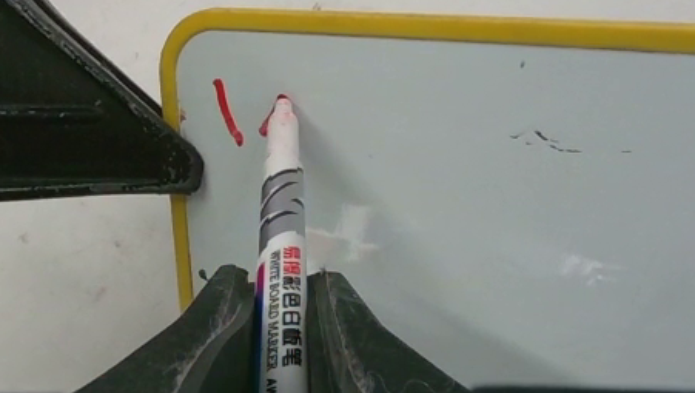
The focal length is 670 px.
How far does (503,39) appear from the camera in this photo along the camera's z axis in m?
0.153

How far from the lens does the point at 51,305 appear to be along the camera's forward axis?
0.377m

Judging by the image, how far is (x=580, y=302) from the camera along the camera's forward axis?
0.170m

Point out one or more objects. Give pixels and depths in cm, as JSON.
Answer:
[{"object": "whiteboard marker", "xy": [278, 219], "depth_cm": 14.5}]

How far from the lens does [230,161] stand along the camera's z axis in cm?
19.9

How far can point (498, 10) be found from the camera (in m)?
0.419

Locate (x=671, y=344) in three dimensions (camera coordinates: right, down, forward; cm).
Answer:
(7.7, 3.5, 16.5)

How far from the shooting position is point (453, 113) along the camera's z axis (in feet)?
0.544

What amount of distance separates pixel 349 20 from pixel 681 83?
0.075 meters

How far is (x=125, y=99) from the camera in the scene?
0.630 feet

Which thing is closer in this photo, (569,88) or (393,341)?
(393,341)

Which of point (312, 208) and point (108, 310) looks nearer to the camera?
point (312, 208)

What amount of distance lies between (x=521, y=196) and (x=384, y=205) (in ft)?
0.118

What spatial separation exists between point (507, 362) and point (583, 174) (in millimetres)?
57

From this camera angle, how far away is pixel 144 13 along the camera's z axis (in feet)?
1.651

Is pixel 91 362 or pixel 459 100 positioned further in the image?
pixel 91 362

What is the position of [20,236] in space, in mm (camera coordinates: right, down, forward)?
(-210, 26, 412)

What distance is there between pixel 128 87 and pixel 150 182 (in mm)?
31
